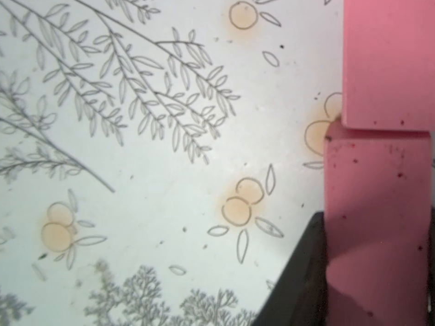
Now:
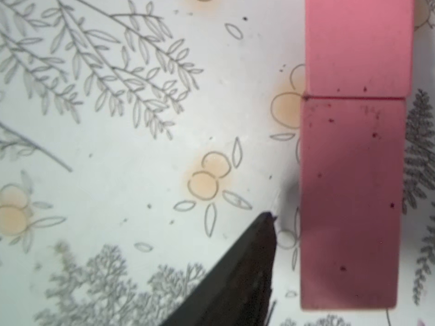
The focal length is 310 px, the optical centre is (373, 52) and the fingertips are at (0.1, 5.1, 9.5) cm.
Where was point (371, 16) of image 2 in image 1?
[410, 48]
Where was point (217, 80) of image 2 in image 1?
[253, 107]
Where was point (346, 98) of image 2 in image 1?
[382, 131]
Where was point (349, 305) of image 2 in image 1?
out of view
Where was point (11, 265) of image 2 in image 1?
[55, 280]
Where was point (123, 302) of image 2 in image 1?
[156, 324]
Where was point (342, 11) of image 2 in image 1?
[380, 42]
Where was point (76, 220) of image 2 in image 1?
[115, 239]
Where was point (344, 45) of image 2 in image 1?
[381, 77]
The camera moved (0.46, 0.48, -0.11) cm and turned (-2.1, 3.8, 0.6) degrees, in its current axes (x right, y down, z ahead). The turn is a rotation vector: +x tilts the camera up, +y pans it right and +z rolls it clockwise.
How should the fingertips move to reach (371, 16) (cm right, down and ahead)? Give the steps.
In image 1: (410, 48)
Lens distortion: small, but non-square pixels can throw off triangulation
Depth by eye ≈ 8.2 cm
Right of the camera = (x - centre x) * depth / focal length = (371 - 373) * 8.2 / 310 = -0.1 cm
Down from the camera = (y - centre y) * depth / focal length = (16 - 52) * 8.2 / 310 = -1.0 cm
From the fingertips = (right, down, depth) - fingertips = (-0.1, -1.0, 8.2) - (0.1, 5.1, 9.5) = (-0.2, -6.1, -1.3) cm
Is that point where the fingertips would close? no
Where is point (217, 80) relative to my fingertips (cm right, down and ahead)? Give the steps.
In image 1: (253, 107)
Lens distortion: small, but non-square pixels can throw off triangulation
Depth by eye ≈ 9.6 cm
Right of the camera = (x - centre x) * depth / focal length = (217 - 373) * 9.6 / 310 = -4.8 cm
Down from the camera = (y - centre y) * depth / focal length = (80 - 52) * 9.6 / 310 = 0.9 cm
From the fingertips = (right, down, depth) - fingertips = (-4.8, 0.9, 9.6) - (0.1, 5.1, 9.5) = (-4.9, -4.2, 0.1) cm
Is that point where the fingertips would close? no
